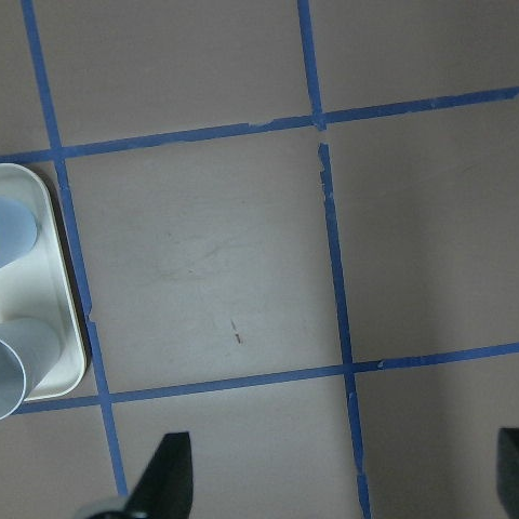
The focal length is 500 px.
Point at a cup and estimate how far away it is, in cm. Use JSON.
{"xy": [2, 359], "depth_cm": 46.2}
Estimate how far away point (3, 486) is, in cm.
50.9
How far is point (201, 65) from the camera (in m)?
0.444
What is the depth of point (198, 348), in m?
0.487
